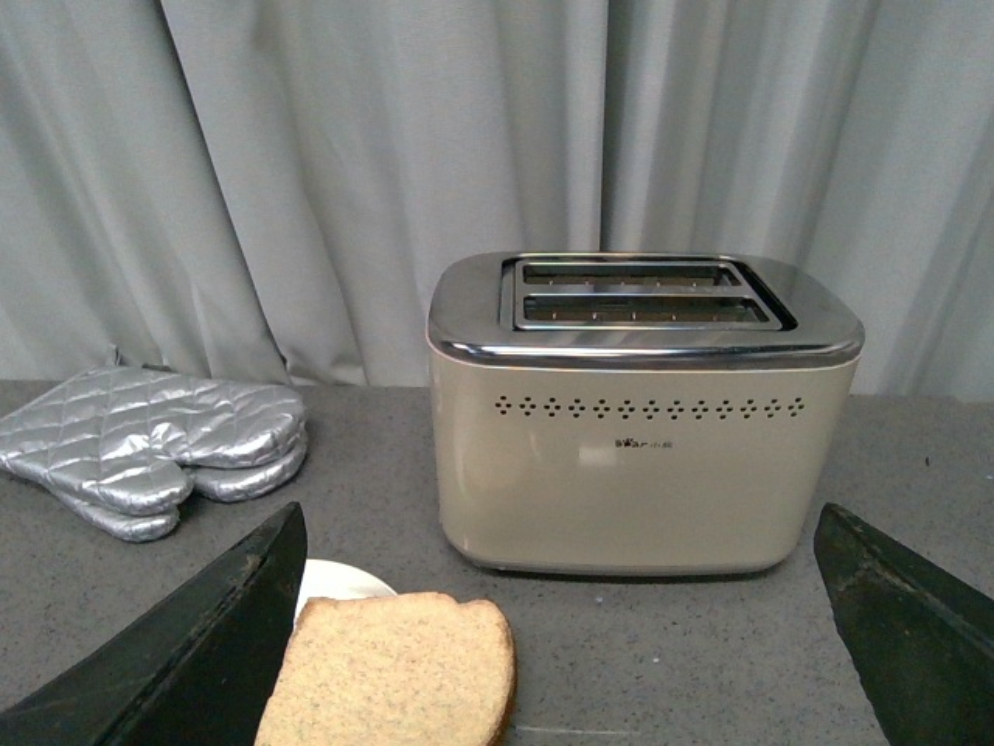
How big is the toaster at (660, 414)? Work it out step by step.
Physical size ~ 23.3 cm
Edges: (434, 414), (839, 414)
Size in pixels = 839 - 434 = 405 px
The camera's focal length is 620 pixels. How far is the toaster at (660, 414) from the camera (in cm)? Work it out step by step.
Distance = focal length * physical size / size in pixels = 620 * 23.3 / 405 = 35.7 cm
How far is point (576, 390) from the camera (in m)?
0.330
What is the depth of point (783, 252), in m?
0.577
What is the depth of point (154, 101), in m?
0.482
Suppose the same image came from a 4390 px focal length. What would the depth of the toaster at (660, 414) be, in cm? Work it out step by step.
Distance = focal length * physical size / size in pixels = 4390 * 23.3 / 405 = 252.6 cm
